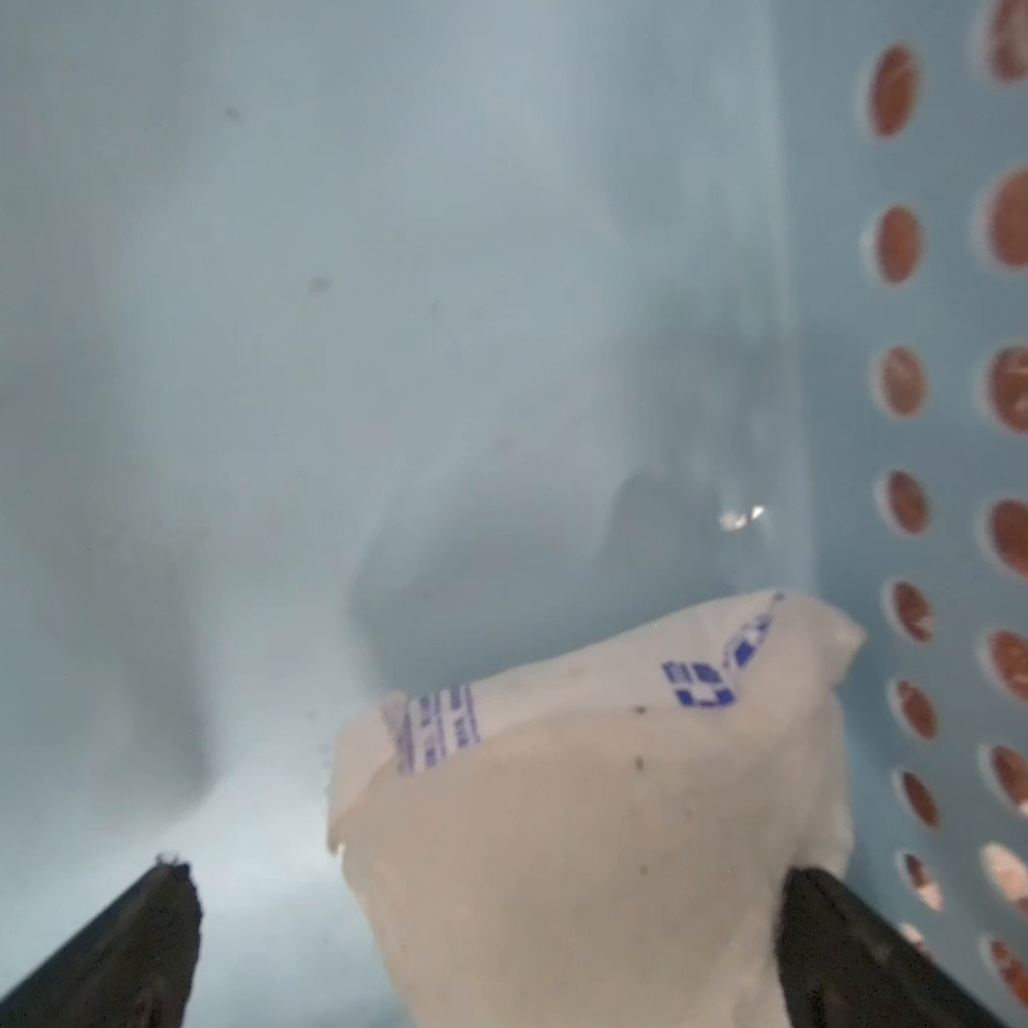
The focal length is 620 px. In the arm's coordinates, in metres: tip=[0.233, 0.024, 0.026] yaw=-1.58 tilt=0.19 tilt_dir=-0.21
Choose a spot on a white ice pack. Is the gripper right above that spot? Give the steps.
White ice pack: pixel (579, 811)
Where the gripper would land: (487, 891)
Gap right in the image ≈ 0.012 m
Gap up in the image ≈ 0.019 m
Image right, in the arm's axes = (cos(yaw), sin(yaw)) = (cos(-1.58), sin(-1.58)) = (-0.009, -1.000)
Image up, in the arm's axes = (-sin(yaw), cos(yaw)) = (1.000, -0.009)
Move = gap right * image right + gap up * image up = 0.012 * (-0.009, -1.000) + 0.019 * (1.000, -0.009) = (0.019, -0.012) m
Target = tip + move = (0.233, 0.024) + (0.019, -0.012) = (0.252, 0.012) m
Distance to move = sqrt(0.019^2 + (-0.012)^2) = 0.022 m
Lined up (within 0.02 m)? 0.022 >= 0.02, so no
